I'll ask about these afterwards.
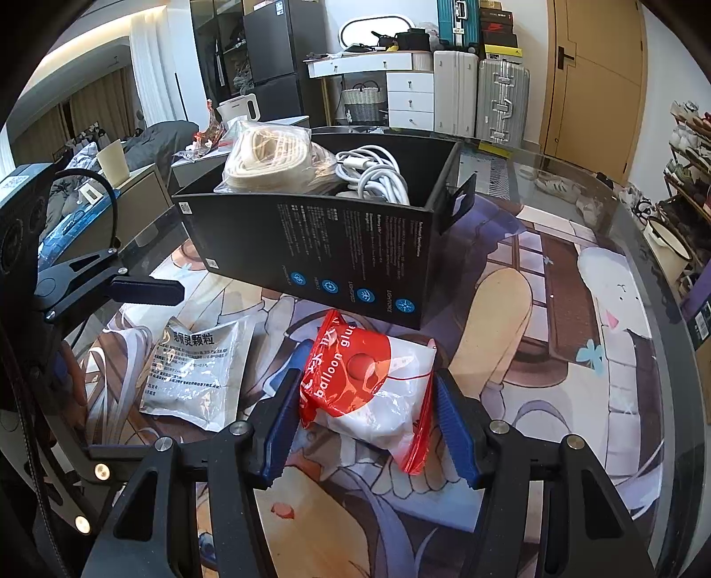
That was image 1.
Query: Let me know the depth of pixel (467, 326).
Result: 0.150 metres
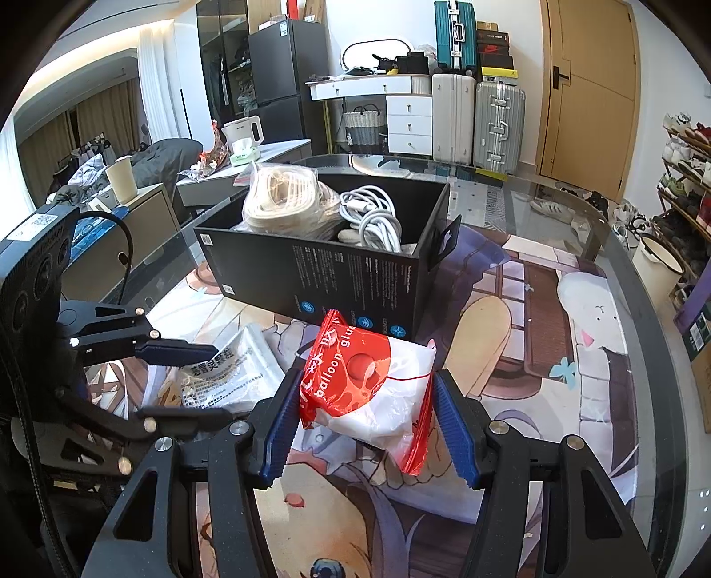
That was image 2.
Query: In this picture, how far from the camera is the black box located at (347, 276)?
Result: 0.150 metres
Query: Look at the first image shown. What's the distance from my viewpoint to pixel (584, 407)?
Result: 0.107 metres
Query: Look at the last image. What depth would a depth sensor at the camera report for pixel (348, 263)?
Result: 0.143 metres
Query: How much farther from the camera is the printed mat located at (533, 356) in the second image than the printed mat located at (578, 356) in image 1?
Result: 0.038 metres
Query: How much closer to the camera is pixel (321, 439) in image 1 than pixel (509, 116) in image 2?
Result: 1.173 metres
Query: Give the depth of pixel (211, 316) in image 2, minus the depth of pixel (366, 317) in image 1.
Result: 0.053 metres
